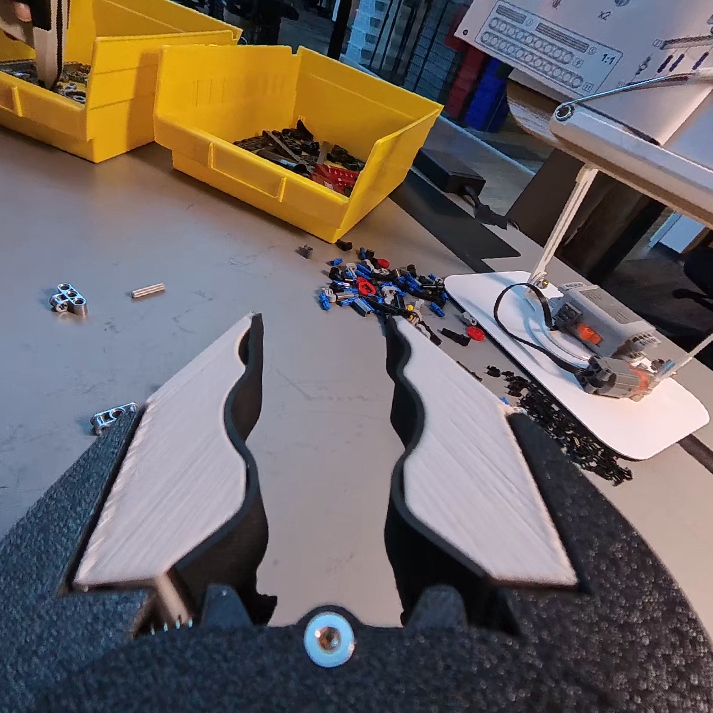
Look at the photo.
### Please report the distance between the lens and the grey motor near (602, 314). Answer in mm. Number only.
386

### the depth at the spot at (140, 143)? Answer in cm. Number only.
43.4

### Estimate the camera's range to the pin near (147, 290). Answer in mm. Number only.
281

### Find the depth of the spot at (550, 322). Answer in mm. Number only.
384

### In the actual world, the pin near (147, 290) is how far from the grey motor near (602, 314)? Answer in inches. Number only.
14.5

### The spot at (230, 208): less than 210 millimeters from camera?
No.

